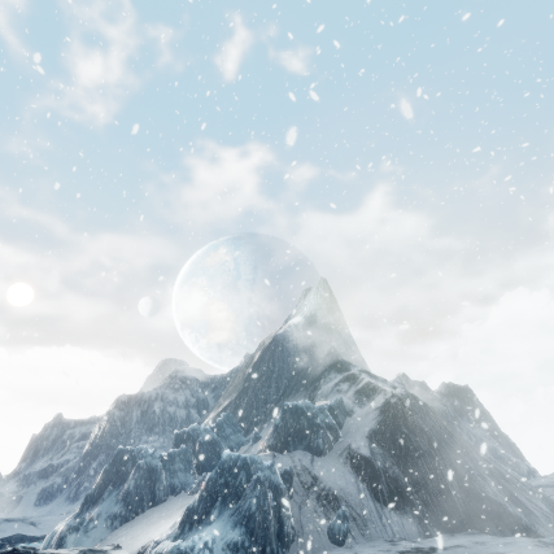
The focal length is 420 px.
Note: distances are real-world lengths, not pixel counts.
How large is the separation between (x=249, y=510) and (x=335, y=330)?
33791mm

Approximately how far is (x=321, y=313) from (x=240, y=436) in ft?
76.2

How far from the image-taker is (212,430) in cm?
4469

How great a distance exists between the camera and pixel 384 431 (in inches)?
1277

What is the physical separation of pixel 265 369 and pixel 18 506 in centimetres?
5365

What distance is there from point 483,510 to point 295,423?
573 inches

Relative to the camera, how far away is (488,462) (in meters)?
31.8

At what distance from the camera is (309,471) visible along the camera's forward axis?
96.2 feet

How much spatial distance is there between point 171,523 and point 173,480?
9.62 m

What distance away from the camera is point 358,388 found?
41.4 m

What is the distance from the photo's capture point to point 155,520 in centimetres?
2989

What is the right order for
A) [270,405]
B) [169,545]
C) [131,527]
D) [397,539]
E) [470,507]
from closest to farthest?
[169,545]
[397,539]
[470,507]
[131,527]
[270,405]

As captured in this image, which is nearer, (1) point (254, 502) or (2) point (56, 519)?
(1) point (254, 502)

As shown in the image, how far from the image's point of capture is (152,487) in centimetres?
3415

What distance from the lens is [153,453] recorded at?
37.2 metres

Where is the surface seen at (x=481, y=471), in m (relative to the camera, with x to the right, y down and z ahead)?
(15.17, 14.88, 29.92)

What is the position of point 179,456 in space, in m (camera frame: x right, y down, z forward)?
(-9.29, 17.81, 39.13)

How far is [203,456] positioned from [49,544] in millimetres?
14512

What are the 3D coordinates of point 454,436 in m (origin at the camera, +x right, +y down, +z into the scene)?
(14.52, 13.56, 33.16)

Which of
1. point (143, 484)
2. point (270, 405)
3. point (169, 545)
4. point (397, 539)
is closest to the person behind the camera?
point (169, 545)

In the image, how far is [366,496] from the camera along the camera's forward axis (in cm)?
2685

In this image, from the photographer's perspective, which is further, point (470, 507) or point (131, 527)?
point (131, 527)

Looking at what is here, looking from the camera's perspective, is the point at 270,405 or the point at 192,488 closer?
the point at 192,488
